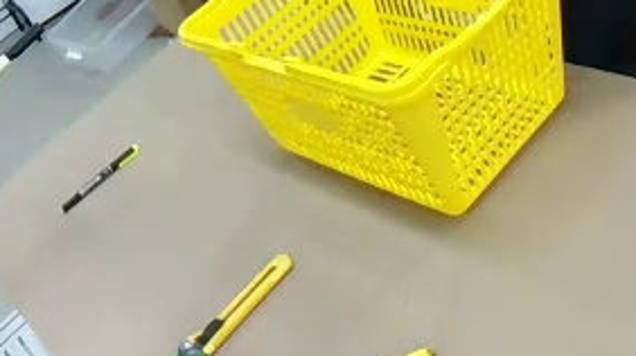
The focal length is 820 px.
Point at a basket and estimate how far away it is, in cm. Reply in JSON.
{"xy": [389, 43], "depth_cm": 99.7}
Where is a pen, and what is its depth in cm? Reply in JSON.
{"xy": [131, 152], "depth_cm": 104.5}
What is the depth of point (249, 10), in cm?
88.6
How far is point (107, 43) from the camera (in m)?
3.322
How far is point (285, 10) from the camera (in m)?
0.915
